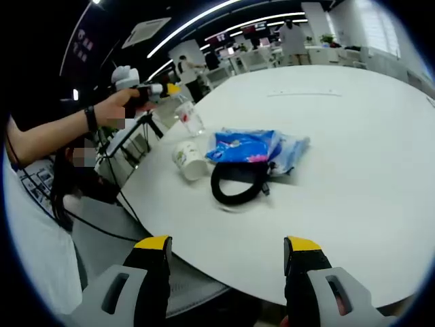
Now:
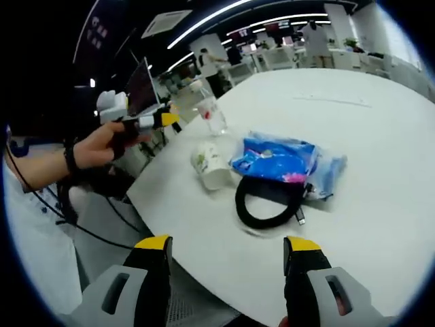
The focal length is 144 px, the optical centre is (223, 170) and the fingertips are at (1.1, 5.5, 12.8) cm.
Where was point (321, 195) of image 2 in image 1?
[284, 170]
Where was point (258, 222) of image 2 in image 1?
[231, 199]
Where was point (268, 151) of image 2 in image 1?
[236, 141]
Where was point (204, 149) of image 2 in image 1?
[183, 147]
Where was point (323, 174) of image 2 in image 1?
[287, 155]
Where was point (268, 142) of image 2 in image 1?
[236, 133]
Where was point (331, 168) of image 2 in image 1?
[294, 149]
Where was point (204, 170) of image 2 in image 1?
[183, 163]
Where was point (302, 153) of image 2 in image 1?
[265, 139]
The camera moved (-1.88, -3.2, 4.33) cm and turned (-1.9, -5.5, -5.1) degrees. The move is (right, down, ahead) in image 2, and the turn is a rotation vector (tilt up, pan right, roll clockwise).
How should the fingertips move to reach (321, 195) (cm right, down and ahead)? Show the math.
Same point in image 1: (284, 170)
Lens distortion: too large to triangulate
Depth ≈ 16.9 cm
Right of the camera ≈ 14.0 cm
Down from the camera ≈ 3.7 cm
From the fingertips = (right, down, depth) - fingertips = (14.0, 3.7, 16.9) - (1.1, 5.5, 12.8) = (12.9, -1.8, 4.1) cm
Would the fingertips close on that exact spot? no
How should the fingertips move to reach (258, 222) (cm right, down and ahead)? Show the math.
Same point in image 1: (231, 199)
Lens distortion: too large to triangulate
Depth ≈ 19.2 cm
Right of the camera ≈ 5.0 cm
Down from the camera ≈ 7.4 cm
From the fingertips = (right, down, depth) - fingertips = (5.0, 7.4, 19.2) - (1.1, 5.5, 12.8) = (3.9, 1.9, 6.4) cm
Would the fingertips close on that exact spot? no
